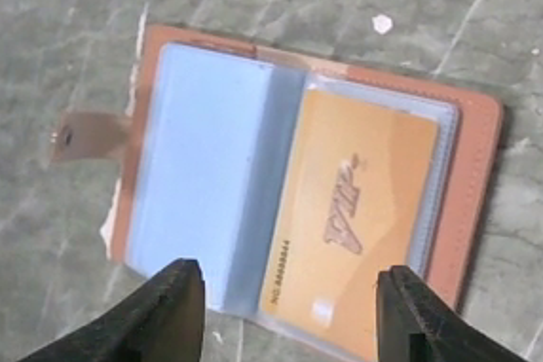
(1) Actual length of the orange-amber card, please. Answer in cm. Just the number.
Solution: 8.5
